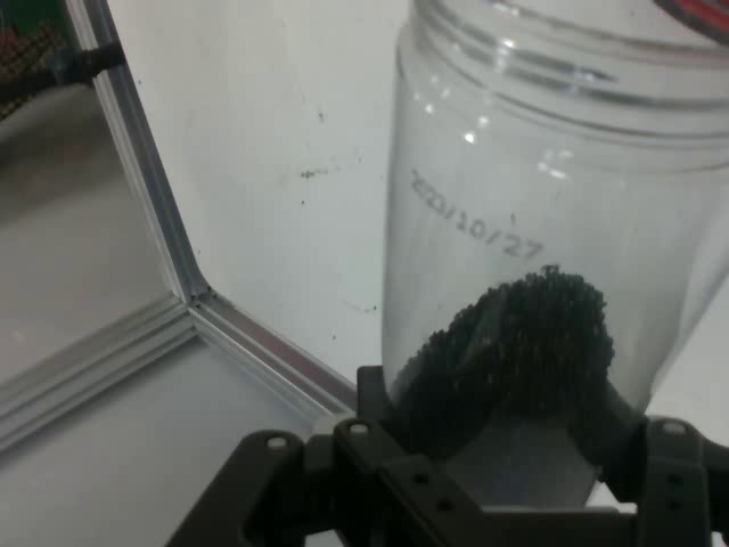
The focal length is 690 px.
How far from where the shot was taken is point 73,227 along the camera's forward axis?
1496mm

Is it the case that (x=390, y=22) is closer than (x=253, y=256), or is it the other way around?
(x=390, y=22)

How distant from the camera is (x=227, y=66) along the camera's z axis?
536 mm

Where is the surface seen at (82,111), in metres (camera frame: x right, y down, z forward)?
(-0.860, -0.496, 2.122)

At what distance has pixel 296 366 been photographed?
0.899 m

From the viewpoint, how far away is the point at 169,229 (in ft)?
3.282

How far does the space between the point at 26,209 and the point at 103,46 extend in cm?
96.1

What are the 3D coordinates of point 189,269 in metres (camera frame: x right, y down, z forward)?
(-0.264, -0.006, 1.043)

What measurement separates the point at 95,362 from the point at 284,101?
0.636 m

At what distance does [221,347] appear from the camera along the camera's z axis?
100.8cm

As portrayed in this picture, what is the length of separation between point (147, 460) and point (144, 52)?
0.502 m

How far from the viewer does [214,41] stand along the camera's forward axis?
533 millimetres

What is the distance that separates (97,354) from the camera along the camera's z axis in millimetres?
991

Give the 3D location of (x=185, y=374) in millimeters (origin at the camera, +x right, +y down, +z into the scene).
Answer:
(-260, 147, 1003)

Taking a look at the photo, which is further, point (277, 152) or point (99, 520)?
point (99, 520)

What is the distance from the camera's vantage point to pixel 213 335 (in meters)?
1.016

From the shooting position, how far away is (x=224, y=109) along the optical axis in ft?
1.878

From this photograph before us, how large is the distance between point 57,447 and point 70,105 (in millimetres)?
1570

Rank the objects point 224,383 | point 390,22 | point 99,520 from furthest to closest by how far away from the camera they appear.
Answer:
point 224,383 → point 99,520 → point 390,22

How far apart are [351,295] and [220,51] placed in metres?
0.215

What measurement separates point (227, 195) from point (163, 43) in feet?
0.467

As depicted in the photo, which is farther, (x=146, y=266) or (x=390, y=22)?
(x=146, y=266)

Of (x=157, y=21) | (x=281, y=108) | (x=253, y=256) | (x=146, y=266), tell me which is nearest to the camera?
(x=281, y=108)
